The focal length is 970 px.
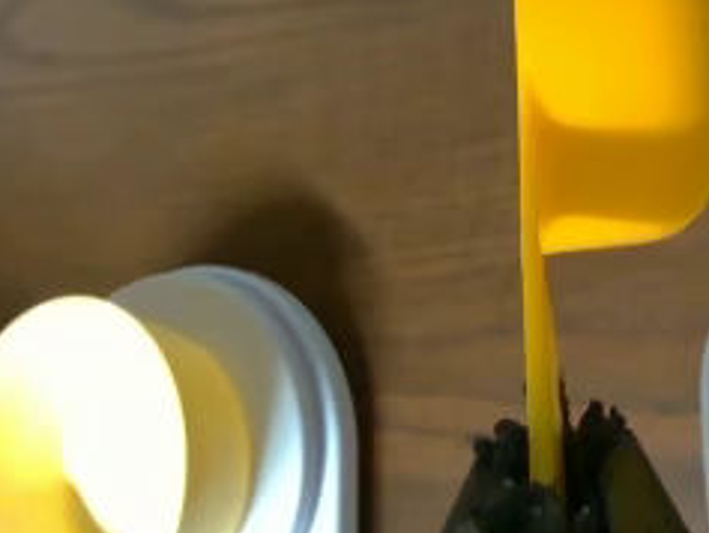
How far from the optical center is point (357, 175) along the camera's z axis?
1.348ft

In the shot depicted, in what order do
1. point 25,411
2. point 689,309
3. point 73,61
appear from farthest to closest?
1. point 73,61
2. point 25,411
3. point 689,309

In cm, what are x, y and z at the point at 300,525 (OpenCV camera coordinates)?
(-1.7, 9.1, 36.3)

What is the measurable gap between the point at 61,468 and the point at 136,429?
37 mm

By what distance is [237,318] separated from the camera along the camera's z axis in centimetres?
38.3

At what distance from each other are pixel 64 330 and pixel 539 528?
32.0cm

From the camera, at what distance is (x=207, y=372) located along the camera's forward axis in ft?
1.168

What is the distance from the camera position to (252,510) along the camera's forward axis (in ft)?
1.188

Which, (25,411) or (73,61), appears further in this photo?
(73,61)

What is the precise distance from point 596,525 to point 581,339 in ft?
0.888

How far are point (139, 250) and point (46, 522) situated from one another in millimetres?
130

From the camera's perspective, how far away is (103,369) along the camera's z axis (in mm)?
395

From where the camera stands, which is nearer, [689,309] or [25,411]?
[689,309]

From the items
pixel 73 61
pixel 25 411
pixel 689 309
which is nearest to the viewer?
pixel 689 309

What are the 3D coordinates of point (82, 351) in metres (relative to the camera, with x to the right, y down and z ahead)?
(-0.098, 0.030, 0.388)

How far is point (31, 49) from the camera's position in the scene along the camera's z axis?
556 mm

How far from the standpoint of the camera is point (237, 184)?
0.450 m

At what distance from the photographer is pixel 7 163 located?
0.551 meters

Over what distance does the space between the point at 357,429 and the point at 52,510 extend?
120 millimetres

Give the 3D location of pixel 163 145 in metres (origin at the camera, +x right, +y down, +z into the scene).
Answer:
(-0.088, -0.059, 0.483)

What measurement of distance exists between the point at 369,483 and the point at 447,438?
1.47 inches

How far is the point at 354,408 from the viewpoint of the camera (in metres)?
0.380
